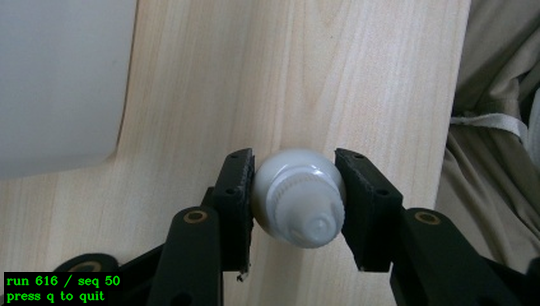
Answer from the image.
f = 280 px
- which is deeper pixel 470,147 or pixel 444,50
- Pixel 470,147.
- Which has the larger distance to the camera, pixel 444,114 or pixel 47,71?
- Pixel 444,114.
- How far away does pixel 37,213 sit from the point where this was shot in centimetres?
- 13.8 cm.
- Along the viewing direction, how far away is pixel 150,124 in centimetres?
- 13.7 cm.
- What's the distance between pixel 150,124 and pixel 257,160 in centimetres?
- 5.6 cm.
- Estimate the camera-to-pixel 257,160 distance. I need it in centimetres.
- 13.7 cm.
